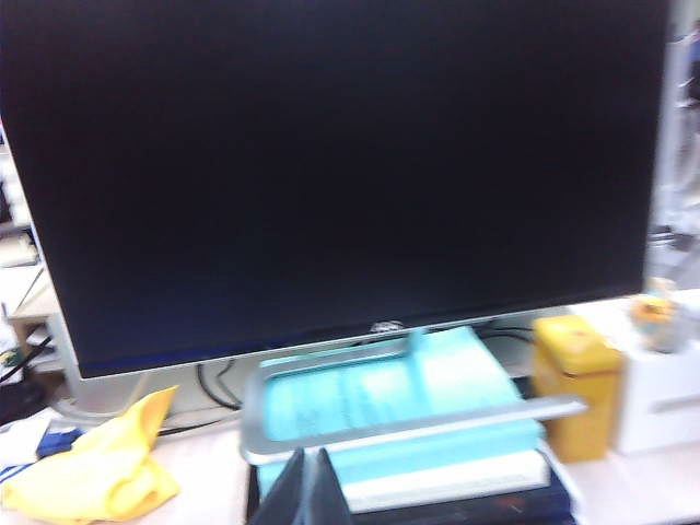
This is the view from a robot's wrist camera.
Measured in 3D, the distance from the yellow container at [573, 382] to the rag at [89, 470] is 51.9 cm.
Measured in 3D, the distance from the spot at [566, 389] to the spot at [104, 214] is 45.2 cm.
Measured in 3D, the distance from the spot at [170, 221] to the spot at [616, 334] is 45.3 cm.
